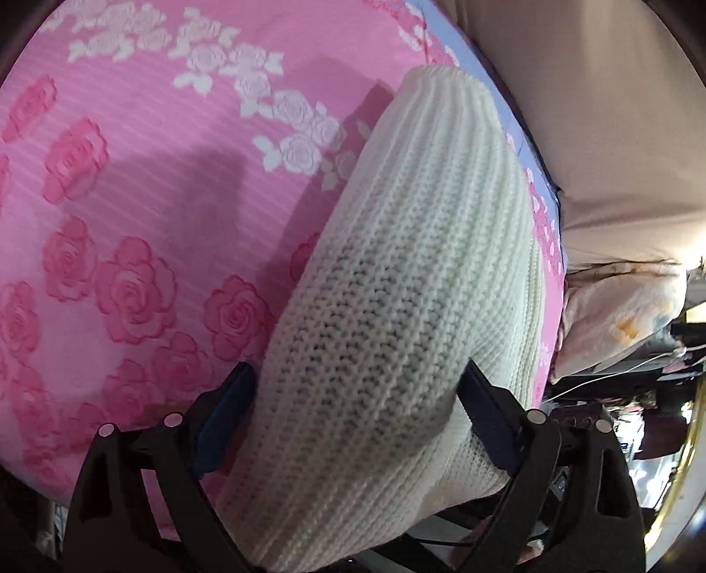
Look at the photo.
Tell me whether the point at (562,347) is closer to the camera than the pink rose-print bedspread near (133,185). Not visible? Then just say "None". No
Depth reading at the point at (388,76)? Approximately 6.6 in
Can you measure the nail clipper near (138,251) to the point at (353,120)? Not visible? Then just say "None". None
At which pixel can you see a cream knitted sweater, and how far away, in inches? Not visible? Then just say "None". (409,282), 3.6 in
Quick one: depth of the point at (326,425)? Approximately 3.4 in
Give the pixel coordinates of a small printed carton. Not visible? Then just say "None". None
